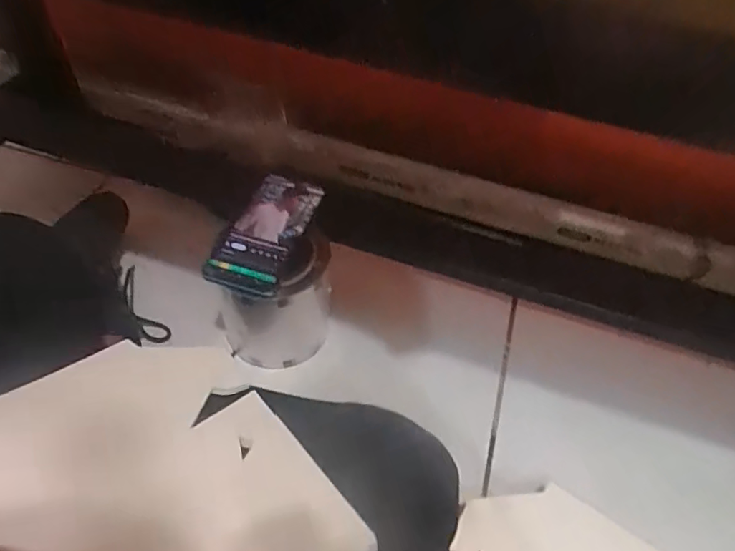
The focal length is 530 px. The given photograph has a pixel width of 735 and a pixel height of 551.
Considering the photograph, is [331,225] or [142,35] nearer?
[142,35]

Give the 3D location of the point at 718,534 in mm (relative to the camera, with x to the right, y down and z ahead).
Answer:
(332, 246, 500)

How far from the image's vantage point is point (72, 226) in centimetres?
62.0

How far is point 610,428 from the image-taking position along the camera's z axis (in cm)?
55.9

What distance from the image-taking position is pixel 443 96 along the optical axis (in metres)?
0.635

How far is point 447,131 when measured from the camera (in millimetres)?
696

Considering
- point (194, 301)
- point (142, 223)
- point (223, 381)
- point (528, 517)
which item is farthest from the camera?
point (142, 223)

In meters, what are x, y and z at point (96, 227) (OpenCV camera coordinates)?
(-0.324, -0.057, 0.632)

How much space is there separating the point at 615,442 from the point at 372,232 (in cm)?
34.1

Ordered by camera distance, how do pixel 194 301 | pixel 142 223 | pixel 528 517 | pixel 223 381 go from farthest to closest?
pixel 142 223 → pixel 194 301 → pixel 528 517 → pixel 223 381

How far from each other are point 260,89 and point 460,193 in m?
0.329

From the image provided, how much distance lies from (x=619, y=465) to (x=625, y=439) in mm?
30

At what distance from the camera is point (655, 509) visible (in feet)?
1.668

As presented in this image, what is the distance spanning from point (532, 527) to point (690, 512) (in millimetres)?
170

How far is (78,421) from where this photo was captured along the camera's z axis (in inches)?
15.69

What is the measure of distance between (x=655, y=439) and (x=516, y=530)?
0.195 metres

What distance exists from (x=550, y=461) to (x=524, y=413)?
5.6 cm

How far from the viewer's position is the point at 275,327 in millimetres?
603

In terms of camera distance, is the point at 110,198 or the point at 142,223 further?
the point at 142,223

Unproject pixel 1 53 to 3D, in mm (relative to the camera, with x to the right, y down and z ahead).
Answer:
(-563, -342, 812)

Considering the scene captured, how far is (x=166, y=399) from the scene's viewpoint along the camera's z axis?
404mm

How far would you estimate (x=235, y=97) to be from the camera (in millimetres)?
577
